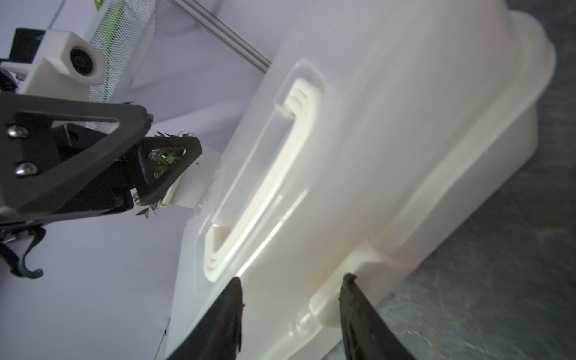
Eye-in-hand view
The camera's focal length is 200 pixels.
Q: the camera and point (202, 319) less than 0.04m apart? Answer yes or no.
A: No
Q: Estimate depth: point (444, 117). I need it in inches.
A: Depth: 2.7in.
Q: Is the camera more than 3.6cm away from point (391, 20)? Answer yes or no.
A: Yes
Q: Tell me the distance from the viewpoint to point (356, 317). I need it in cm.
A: Its depth is about 7.2cm.
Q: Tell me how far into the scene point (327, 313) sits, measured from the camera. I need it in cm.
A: 9.9cm, roughly.
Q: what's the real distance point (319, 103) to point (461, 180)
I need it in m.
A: Approximately 0.064m.
